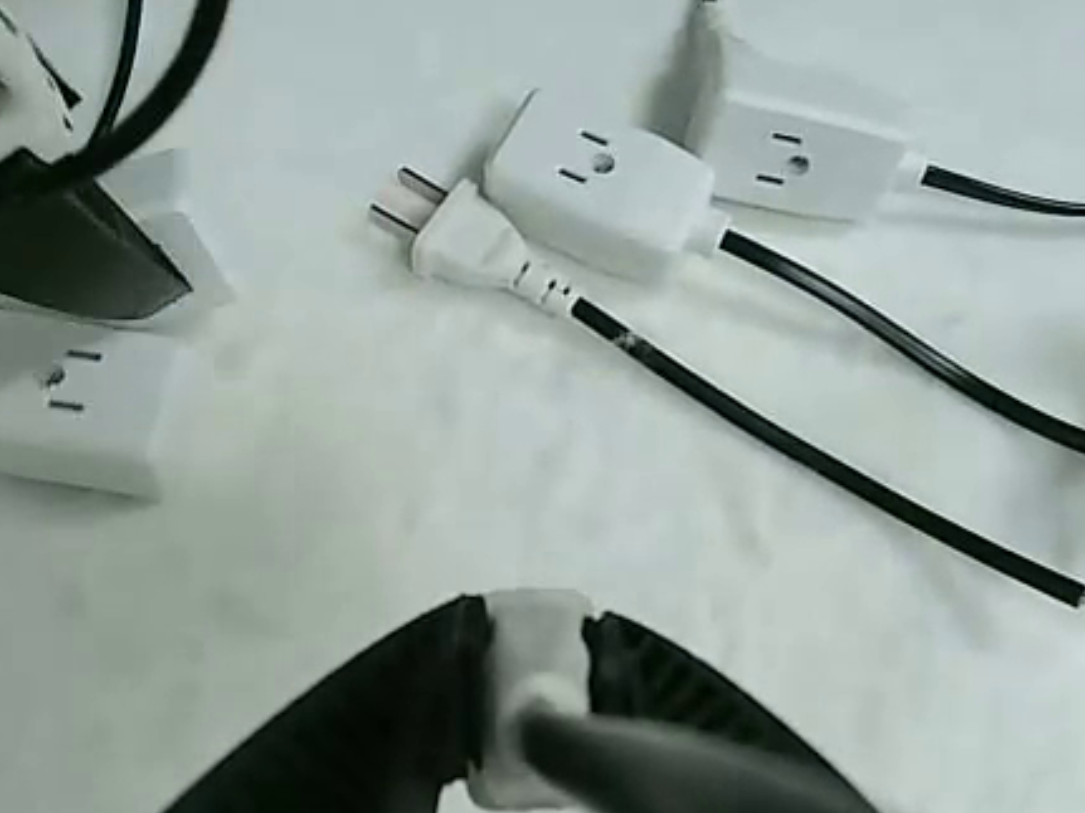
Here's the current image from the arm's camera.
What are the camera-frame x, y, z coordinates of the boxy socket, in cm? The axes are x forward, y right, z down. (25.9, 0.7, -6.1)
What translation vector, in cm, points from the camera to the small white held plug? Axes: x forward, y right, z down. (11.3, -0.4, 2.8)
